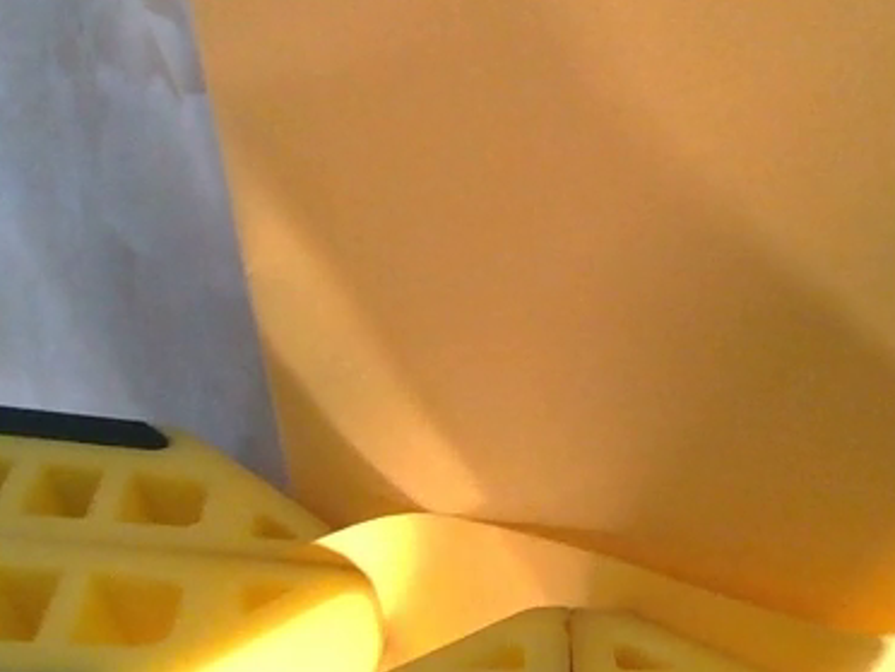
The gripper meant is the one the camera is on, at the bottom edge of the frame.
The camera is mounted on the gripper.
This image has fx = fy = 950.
tool tip to the thin orange-yellow paper sheet at [605, 20] along axis: 18 mm
lateral correction for the thin orange-yellow paper sheet at [605, 20]: 3 mm to the right
